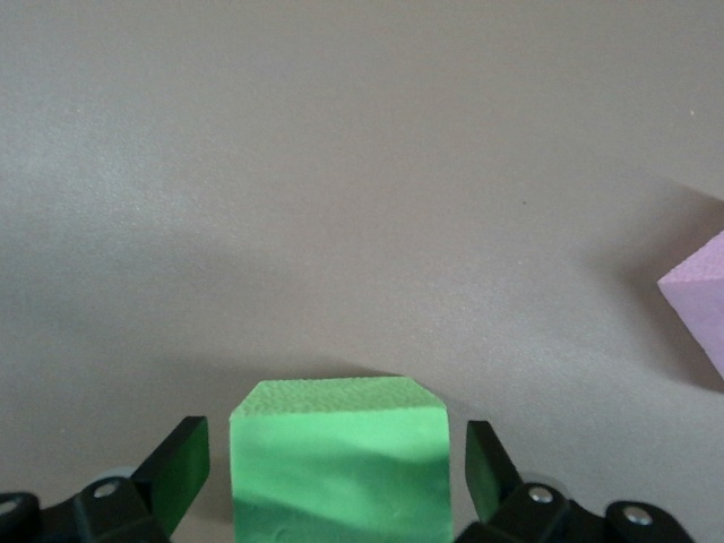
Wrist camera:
> A laser rangefinder at the camera fires one pulse that strikes both the green block @ (x=341, y=458) and the purple block @ (x=692, y=287). Does the reflection off the green block @ (x=341, y=458) come back earlier?
Yes.
> Turn the image a quarter turn counterclockwise. Which of the green block @ (x=341, y=458) or the purple block @ (x=692, y=287) would then be further left?
The purple block.
> If you rotated this photo by 180 degrees, would the green block @ (x=341, y=458) be the lower of the two, compared with the purple block @ (x=692, y=287)?
No.
> If the purple block @ (x=692, y=287) and the green block @ (x=341, y=458) were swept rightward together in the camera's view, which of the purple block @ (x=692, y=287) or the green block @ (x=341, y=458) would be at the back, liable to be bumped from behind?
The green block.
> When the purple block @ (x=692, y=287) and the green block @ (x=341, y=458) are slid together sideways, which edge of the purple block @ (x=692, y=287) makes contact, left or right?
Left.
> Suppose one were moved onto the camera's line of sight to the other, both keeping their distances. Which of the purple block @ (x=692, y=287) or the green block @ (x=341, y=458) would do the blocking?
The green block.
